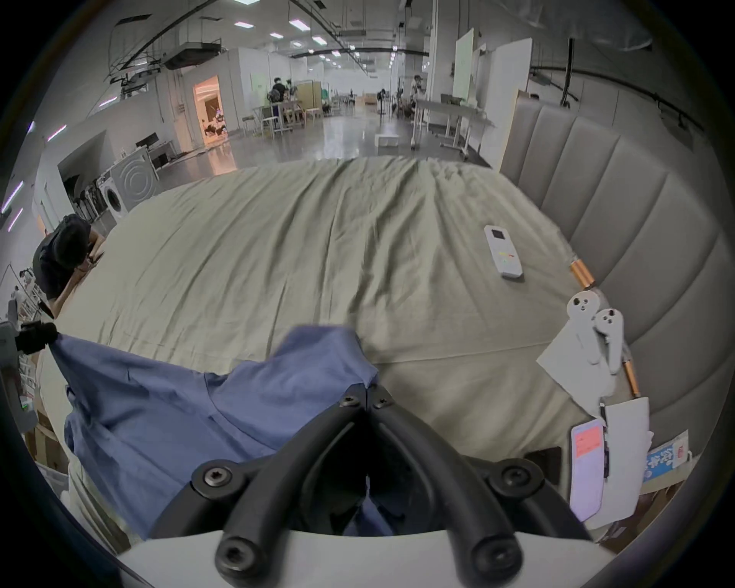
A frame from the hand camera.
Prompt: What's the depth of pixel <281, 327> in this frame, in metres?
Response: about 0.272 m

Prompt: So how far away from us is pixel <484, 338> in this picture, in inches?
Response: about 10.4 in

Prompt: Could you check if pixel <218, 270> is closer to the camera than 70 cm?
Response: yes

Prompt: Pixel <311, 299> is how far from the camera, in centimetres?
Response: about 30.1 cm

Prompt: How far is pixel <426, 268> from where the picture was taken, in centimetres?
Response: about 33.9 cm

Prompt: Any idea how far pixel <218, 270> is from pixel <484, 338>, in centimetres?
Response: about 44.9 cm

